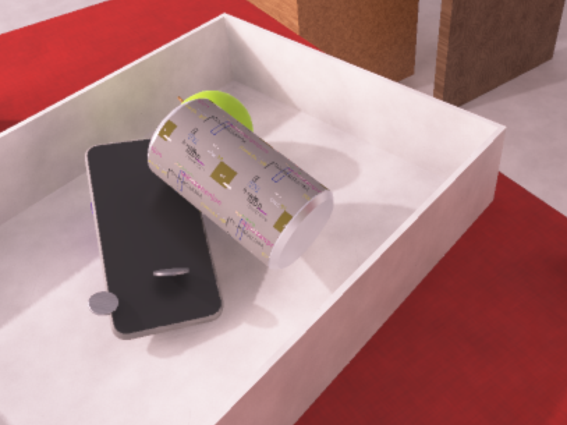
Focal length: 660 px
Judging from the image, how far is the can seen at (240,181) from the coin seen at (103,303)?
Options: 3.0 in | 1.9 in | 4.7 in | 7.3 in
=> 4.7 in
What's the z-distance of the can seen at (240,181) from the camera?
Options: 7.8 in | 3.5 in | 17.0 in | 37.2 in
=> 17.0 in
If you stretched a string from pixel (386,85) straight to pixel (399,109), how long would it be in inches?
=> 0.9 in.
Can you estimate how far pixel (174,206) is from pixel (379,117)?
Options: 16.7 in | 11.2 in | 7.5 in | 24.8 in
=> 7.5 in
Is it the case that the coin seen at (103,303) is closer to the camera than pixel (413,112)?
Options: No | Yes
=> Yes
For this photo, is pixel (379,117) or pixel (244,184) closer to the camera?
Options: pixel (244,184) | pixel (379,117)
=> pixel (244,184)
